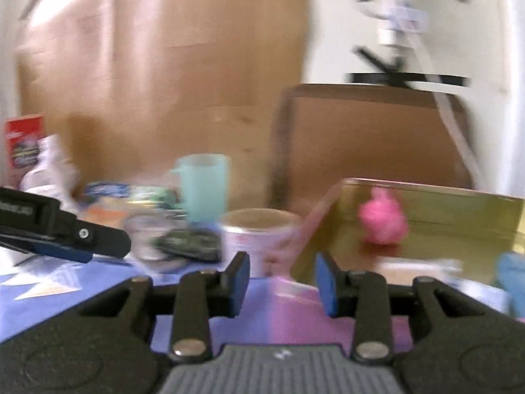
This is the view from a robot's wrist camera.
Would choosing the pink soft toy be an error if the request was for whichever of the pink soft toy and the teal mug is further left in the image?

yes

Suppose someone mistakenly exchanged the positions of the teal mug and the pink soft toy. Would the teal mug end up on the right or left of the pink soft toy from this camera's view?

right

